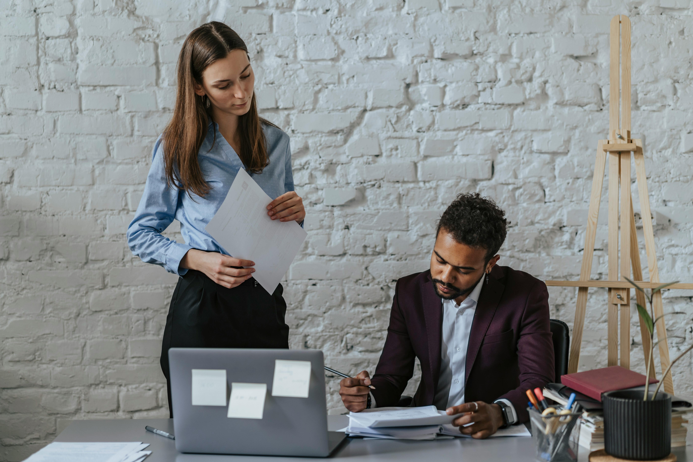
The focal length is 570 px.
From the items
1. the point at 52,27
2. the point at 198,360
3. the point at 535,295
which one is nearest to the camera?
the point at 198,360

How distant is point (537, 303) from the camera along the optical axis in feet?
5.67

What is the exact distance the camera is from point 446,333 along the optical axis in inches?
71.4

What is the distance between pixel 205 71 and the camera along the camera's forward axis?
1.59 m

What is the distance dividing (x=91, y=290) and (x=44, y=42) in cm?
98

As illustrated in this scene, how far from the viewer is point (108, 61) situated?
2.23 m

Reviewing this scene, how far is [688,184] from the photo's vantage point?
2338 millimetres

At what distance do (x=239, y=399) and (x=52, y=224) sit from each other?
4.82ft

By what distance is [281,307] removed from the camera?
5.79ft

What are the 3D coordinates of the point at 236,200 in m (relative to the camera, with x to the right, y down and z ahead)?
(-0.29, -0.08, 1.51)

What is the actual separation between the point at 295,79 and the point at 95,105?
31.1 inches

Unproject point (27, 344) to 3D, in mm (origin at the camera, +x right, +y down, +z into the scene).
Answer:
(-1255, 446, 2248)

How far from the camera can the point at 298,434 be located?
1179mm

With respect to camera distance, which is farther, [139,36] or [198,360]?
[139,36]

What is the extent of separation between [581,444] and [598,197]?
1.05 meters

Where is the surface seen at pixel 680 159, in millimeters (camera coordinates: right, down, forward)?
(1355, -291, 2340)

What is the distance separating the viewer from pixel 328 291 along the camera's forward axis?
233cm

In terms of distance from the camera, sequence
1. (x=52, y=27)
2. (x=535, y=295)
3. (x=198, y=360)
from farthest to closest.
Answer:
(x=52, y=27) → (x=535, y=295) → (x=198, y=360)

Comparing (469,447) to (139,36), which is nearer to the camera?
(469,447)

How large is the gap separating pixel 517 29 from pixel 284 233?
137 cm

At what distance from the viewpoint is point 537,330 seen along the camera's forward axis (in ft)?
5.53

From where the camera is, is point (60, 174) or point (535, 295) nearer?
point (535, 295)

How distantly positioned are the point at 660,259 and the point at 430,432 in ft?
5.14
